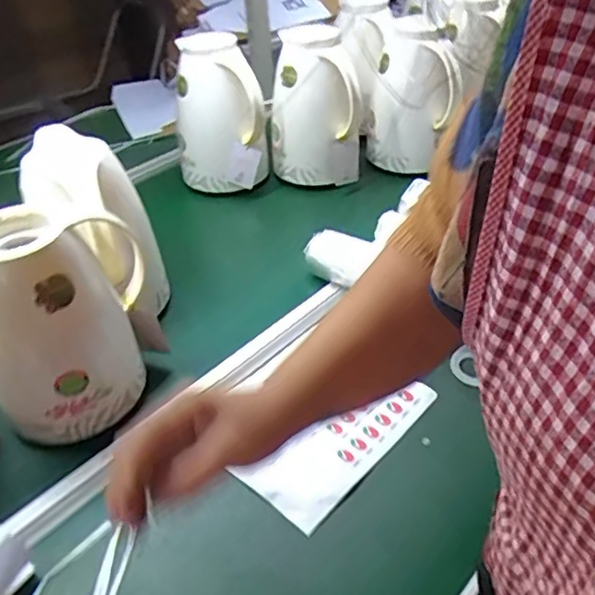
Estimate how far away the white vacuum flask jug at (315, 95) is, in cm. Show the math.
Edges: (316, 24), (315, 186)
Actual size ≈ 28.8 cm
Size in the image = sqrt((316 - 315)^2 + (186 - 24)^2) = 162 px
Focal length ≈ 590 px
Depth = focal length * actual size / size in the image = 590 * 28.8 / 162 = 104.9 cm
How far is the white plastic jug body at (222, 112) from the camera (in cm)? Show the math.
Edges: (214, 31), (227, 194)
Actual size ≈ 29.0 cm
Size in the image = sqrt((227 - 214)^2 + (194 - 31)^2) = 164 px
Depth = focal length * actual size / size in the image = 590 * 29.0 / 164 = 104.3 cm
